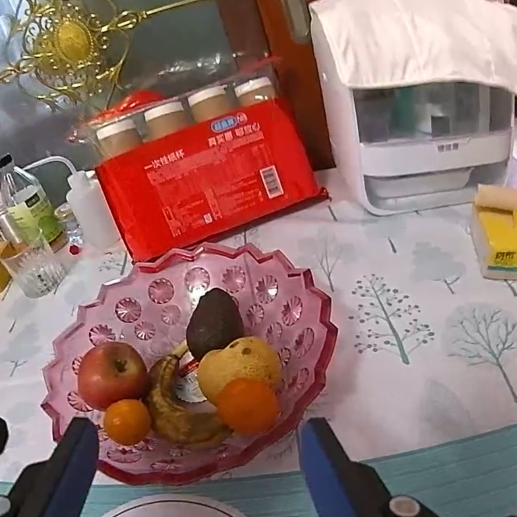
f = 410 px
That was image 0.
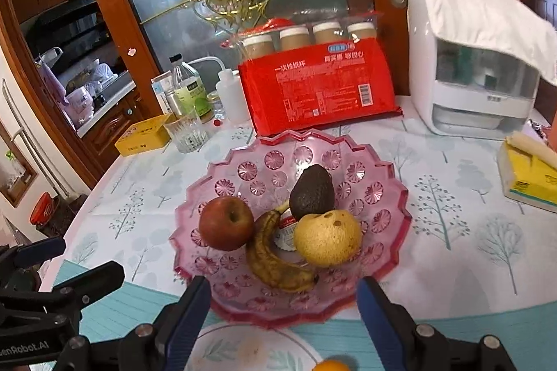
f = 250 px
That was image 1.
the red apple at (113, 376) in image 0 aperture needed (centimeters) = 6.6
